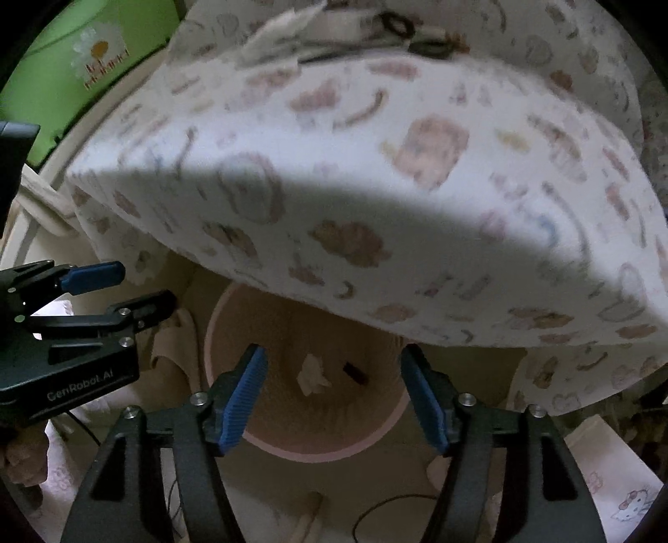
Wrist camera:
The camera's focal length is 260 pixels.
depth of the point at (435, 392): 78 millimeters.
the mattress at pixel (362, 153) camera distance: 80 millimeters.
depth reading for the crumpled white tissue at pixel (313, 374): 445 millimeters.
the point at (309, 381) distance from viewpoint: 439 millimeters.
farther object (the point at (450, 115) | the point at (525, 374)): The point at (525, 374).
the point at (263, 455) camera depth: 410 millimeters.
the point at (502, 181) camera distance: 71 millimeters.
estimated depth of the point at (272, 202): 89 millimeters.
